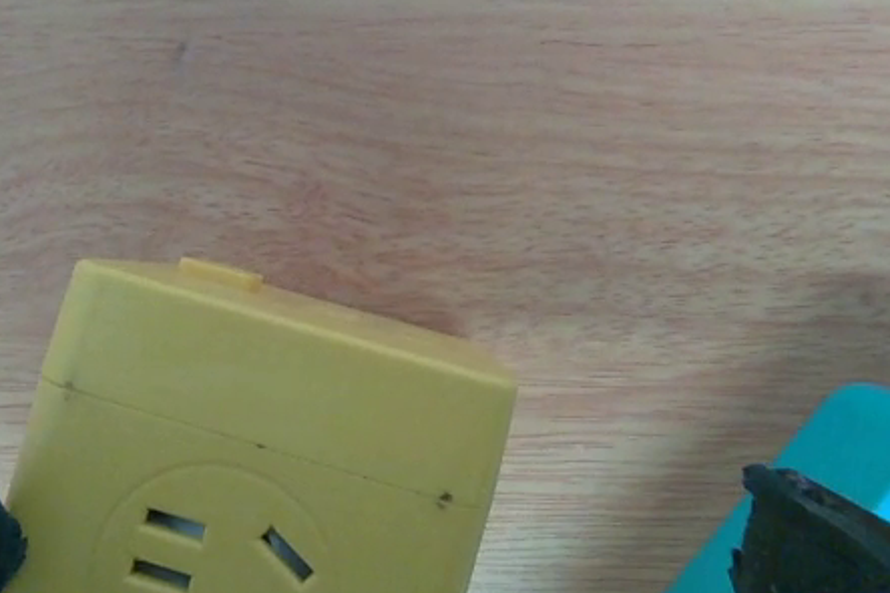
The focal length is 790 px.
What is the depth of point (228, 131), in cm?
15.8
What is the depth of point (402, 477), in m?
0.095
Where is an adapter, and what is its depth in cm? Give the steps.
Pixel: (254, 483)
Endpoints: (14, 473), (466, 586)
Apparent size = √((466 - 14)² + (586 - 473)²) = 466 px
Physical size ≈ 5.6 cm
Distance from the camera = focal length · physical size / apparent size = 790 · 5.6 / 466 = 9.5 cm
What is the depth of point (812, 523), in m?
0.077
